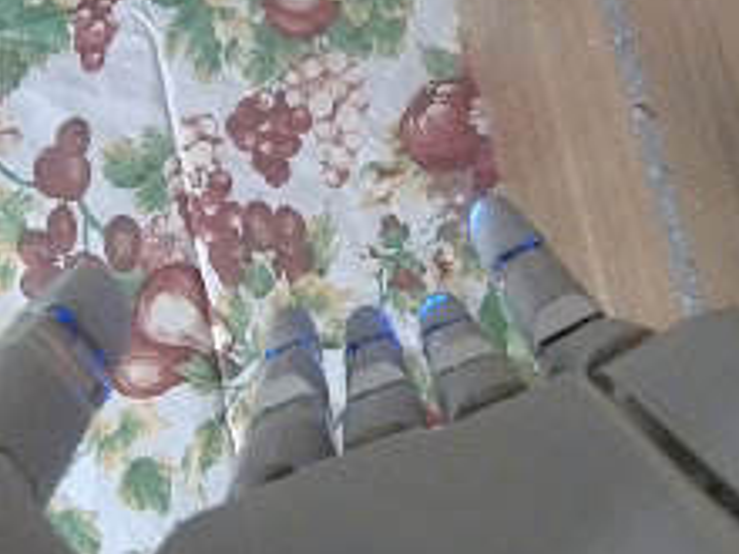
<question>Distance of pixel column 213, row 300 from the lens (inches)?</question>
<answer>20.4</answer>
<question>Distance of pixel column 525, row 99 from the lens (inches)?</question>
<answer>16.6</answer>
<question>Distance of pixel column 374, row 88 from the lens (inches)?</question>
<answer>21.1</answer>
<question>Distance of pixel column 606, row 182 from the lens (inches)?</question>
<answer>12.7</answer>
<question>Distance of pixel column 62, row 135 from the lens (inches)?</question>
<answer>20.8</answer>
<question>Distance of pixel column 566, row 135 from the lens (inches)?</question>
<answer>14.3</answer>
